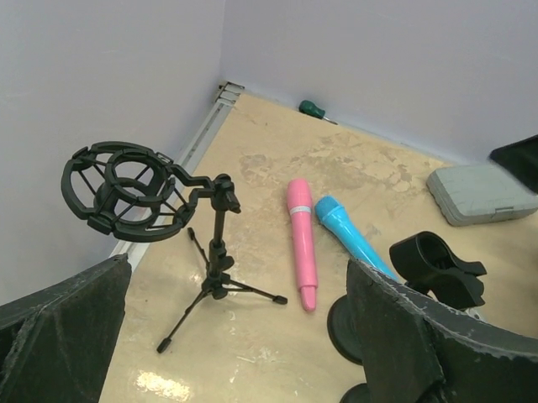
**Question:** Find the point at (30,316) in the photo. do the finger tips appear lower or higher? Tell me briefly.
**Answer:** In the photo, the finger tips appear higher than the point at (30,316).

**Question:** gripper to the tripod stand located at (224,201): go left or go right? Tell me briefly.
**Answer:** Left, no doubt.

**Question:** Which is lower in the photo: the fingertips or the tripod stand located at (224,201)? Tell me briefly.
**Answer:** The fingertips are lower in the photo.

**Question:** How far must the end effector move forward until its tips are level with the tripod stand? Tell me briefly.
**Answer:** About 139 millimetres.

